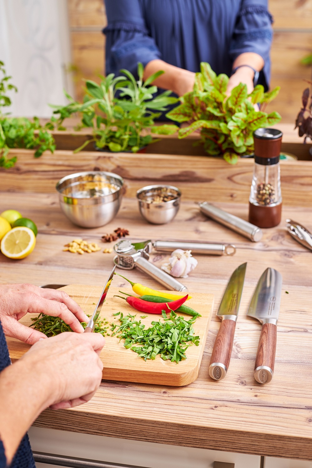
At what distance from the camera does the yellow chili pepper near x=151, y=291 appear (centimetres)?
100.6
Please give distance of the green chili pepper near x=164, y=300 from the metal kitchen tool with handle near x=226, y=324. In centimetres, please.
10.3
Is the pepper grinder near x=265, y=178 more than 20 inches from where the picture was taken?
Yes
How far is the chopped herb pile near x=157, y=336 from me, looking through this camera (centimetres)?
91.1
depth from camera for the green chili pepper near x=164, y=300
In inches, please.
38.6
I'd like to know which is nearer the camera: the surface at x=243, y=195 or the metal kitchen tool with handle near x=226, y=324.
metal kitchen tool with handle near x=226, y=324
